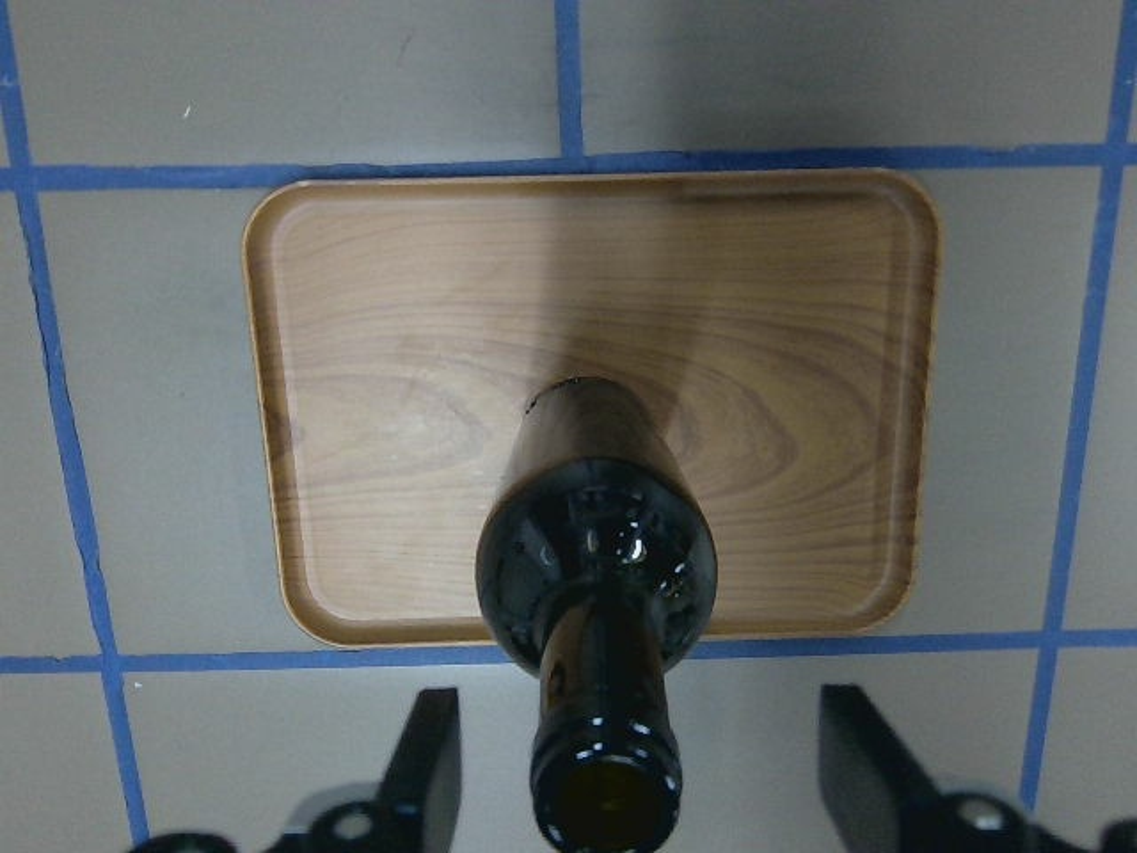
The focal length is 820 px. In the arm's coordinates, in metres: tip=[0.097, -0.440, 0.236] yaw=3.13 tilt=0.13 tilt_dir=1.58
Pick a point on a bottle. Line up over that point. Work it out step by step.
Bottle: at (597, 573)
Where the gripper would land: (636, 724)
Offset right in the image ≈ -0.006 m
Offset up in the image ≈ 0.007 m
Image right, in the arm's axes = (cos(yaw), sin(yaw)) = (cos(3.13), sin(3.13)) = (-1.000, 0.012)
Image up, in the arm's axes = (-sin(yaw), cos(yaw)) = (-0.012, -1.000)
Move = offset right * image right + offset up * image up = -0.006 * (-1.000, 0.012) + 0.007 * (-0.012, -1.000) = (0.006, -0.007) m
New position = tip + move = (0.097, -0.440) + (0.006, -0.007) = (0.103, -0.447) m
Distance to move = sqrt(0.006^2 + (-0.007)^2) = 0.009 m
Lined up to begin with (within 0.02 m)? 0.009 < 0.02, so yes
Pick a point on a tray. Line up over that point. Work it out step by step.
Tray: at (759, 306)
Where the gripper would land: (636, 724)
Offset right in the image ≈ 0.074 m
Offset up in the image ≈ 0.059 m
Image right, in the arm's axes = (cos(yaw), sin(yaw)) = (cos(3.13), sin(3.13)) = (-1.000, 0.012)
Image up, in the arm's axes = (-sin(yaw), cos(yaw)) = (-0.012, -1.000)
Move = offset right * image right + offset up * image up = 0.074 * (-1.000, 0.012) + 0.059 * (-0.012, -1.000) = (-0.075, -0.058) m
New position = tip + move = (0.097, -0.440) + (-0.075, -0.058) = (0.022, -0.498) m
Distance to move = sqrt((-0.075)^2 + (-0.058)^2) = 0.095 m
Lined up to begin with (within 0.02 m)? 0.095 >= 0.02, so no
